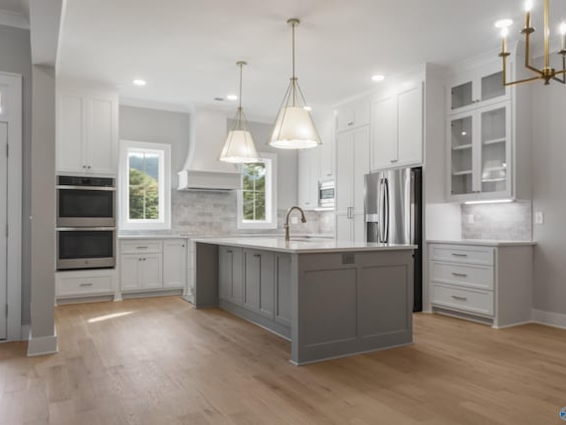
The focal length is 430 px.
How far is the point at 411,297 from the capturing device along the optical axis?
3.63 meters

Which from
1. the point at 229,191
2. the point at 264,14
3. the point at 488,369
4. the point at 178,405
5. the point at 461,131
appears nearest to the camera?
the point at 178,405

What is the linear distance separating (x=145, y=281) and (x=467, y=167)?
4.39m

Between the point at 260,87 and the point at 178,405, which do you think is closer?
the point at 178,405

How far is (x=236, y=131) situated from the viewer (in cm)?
462

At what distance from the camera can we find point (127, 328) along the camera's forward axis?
426cm

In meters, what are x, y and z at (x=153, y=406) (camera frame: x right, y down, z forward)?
(-0.72, 1.08, 2.42)

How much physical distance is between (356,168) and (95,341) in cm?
389

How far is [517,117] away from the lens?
4395mm

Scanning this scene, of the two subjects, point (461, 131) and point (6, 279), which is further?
point (461, 131)

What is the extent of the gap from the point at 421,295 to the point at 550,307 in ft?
4.24

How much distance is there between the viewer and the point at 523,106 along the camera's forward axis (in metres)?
4.44

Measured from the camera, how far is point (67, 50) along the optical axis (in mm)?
4612

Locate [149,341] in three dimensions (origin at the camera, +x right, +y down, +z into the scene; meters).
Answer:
(-1.15, 1.12, 3.78)

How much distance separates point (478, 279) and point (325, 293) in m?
2.04

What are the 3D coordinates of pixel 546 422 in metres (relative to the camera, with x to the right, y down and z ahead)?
(1.34, 1.07, 2.19)

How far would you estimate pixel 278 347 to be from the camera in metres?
3.57

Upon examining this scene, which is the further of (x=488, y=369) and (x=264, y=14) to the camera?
(x=264, y=14)

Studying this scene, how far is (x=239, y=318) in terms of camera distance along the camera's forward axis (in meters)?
4.69

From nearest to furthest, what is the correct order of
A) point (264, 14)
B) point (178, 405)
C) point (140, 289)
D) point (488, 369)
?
point (178, 405) → point (488, 369) → point (264, 14) → point (140, 289)

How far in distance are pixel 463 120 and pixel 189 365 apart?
12.9 ft

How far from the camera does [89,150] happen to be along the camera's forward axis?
18.5 ft

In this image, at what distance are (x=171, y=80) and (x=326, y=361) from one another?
4.02m
